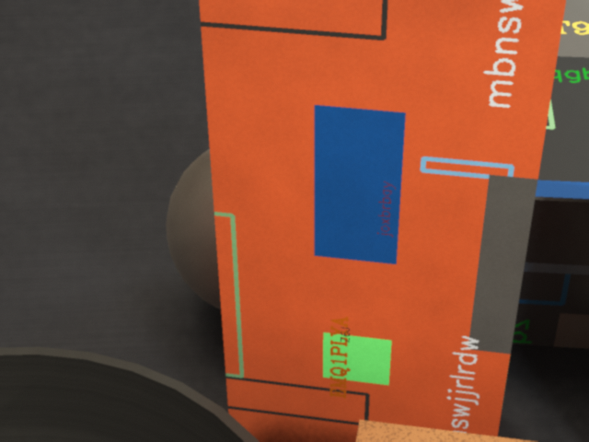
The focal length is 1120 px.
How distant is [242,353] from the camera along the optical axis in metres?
0.34

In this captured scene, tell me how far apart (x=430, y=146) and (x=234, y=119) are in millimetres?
51

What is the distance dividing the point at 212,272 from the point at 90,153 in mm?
145

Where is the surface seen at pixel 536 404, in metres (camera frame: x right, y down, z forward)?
(0.084, 0.064, 0.387)

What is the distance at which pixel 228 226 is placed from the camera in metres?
0.31

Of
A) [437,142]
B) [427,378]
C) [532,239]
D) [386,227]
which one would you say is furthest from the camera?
[532,239]

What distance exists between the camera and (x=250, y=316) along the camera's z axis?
33.0cm

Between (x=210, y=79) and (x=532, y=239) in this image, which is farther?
(x=532, y=239)

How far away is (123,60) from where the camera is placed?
57.1 cm

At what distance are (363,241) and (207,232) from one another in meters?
0.09

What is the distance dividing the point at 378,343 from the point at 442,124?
80mm

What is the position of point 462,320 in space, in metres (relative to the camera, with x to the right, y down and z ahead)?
(0.048, 0.028, 0.316)

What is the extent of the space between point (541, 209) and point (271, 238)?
4.20 inches

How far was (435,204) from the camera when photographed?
11.50 inches

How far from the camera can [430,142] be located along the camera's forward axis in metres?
0.28

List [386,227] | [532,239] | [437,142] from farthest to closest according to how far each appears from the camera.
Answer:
[532,239] > [386,227] > [437,142]

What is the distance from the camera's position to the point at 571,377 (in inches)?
15.62

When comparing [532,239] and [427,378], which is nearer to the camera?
[427,378]

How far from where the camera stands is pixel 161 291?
0.43 metres

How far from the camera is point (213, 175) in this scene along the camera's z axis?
0.981ft

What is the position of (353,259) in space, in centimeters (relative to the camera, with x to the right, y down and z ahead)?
(1.6, 1.1, 30.9)

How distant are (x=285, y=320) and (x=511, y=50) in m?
0.11
